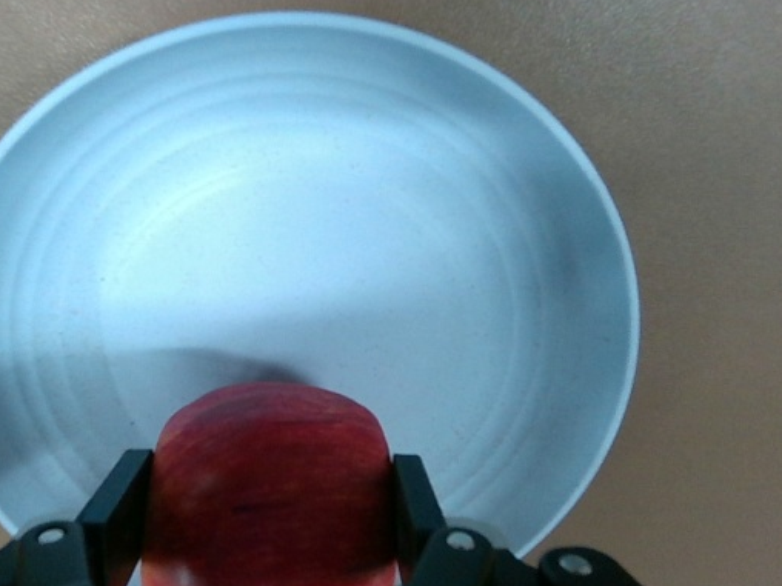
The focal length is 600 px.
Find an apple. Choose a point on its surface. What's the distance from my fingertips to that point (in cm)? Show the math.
Where the fingertips would meet: at (272, 502), depth: about 16.4 cm
Apple: at (268, 528), depth: about 12.9 cm
Forward = object depth - fingertip depth = 12.9 - 16.4 = -3.5 cm
Right of the fingertips: about 0.1 cm
Down from the fingertips: about -0.8 cm
Distance = sqrt(forward^2 + right^2 + down^2) = sqrt((-3.5)^2 + 0.1^2 + (-0.8)^2) = 3.6 cm
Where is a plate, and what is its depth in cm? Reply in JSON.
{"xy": [313, 197], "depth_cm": 17.1}
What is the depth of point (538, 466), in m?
0.195
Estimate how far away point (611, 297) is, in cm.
17.0
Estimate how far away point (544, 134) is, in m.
0.154
